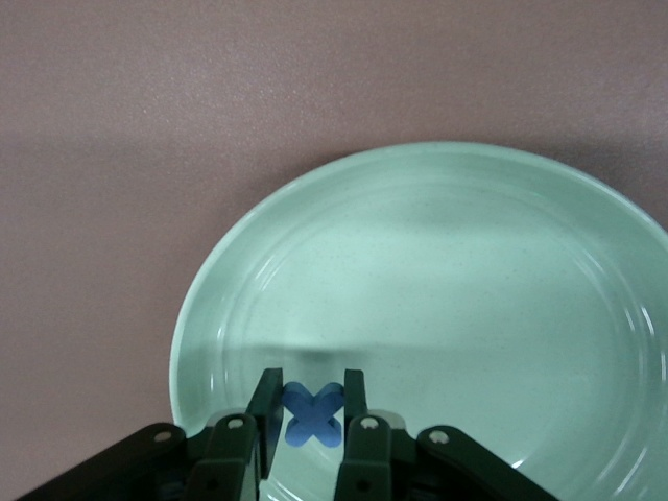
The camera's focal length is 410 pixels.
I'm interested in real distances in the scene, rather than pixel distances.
Operator: What's the as-the-crow-flies distance from pixel (534, 49) to pixel (483, 200)?
Robot: approximately 5.4 cm
Operator: Give the depth of pixel (144, 307) relative to the camera.
Robot: approximately 17.8 cm
Operator: What's the straight distance from pixel (236, 256) over to pixel (34, 328)?
Robot: approximately 11.8 cm
Operator: quick check: pixel (269, 400) or pixel (34, 328) closer to cam?
Robot: pixel (269, 400)
Operator: Is pixel (238, 427) at a shallower depth than pixel (483, 200)?
Robot: yes
Operator: How far away from the viewer does pixel (534, 49) sit?
Robot: approximately 13.8 cm
Operator: Is pixel (236, 256) more than 6.6 cm from where the picture was taken?
Robot: yes
